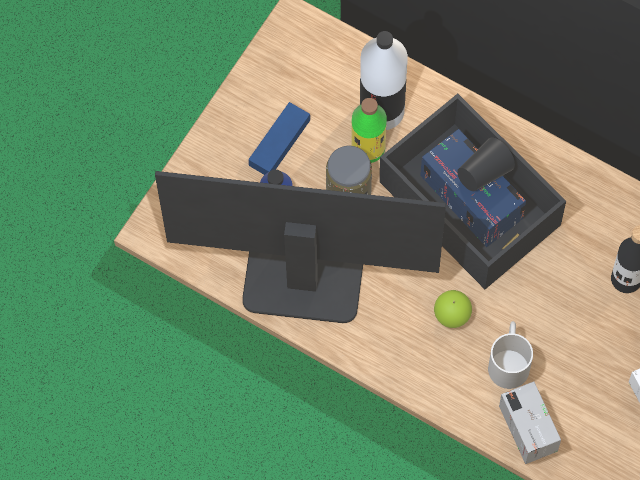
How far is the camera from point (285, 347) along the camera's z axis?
211.58 inches

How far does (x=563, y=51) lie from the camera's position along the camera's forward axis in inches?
192.25

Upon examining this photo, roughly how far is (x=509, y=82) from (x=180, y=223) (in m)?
1.058

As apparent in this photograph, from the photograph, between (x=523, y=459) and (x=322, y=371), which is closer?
(x=523, y=459)

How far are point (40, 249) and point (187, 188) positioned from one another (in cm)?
131.4

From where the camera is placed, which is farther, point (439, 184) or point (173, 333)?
point (173, 333)

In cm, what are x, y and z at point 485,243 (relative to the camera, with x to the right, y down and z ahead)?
(31.6, 0.7, 457.2)

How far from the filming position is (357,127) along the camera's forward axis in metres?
4.531

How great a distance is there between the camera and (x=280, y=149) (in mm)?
4634

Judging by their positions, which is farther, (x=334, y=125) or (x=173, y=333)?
(x=173, y=333)

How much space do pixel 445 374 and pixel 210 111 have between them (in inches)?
27.87

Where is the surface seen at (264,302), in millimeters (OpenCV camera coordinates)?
(-105, 119, 4538)

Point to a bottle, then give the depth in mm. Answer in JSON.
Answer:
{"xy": [369, 129], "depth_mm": 4523}

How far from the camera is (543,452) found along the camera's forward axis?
4397mm

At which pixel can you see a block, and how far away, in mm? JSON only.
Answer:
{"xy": [279, 139], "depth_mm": 4642}

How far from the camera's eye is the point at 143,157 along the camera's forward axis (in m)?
5.552

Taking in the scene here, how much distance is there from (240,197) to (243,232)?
0.164 metres

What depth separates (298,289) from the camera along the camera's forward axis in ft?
14.916

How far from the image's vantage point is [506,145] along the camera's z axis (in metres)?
4.535
